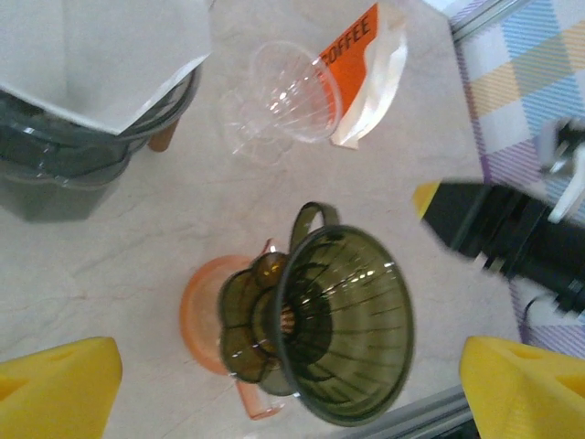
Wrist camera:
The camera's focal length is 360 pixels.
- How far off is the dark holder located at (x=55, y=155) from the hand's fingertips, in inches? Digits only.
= 7
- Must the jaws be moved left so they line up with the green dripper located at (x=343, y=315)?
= No.
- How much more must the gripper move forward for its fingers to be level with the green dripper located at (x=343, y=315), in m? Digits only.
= 0.12
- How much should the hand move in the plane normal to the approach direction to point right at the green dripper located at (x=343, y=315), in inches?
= 1 to the right / 4 down
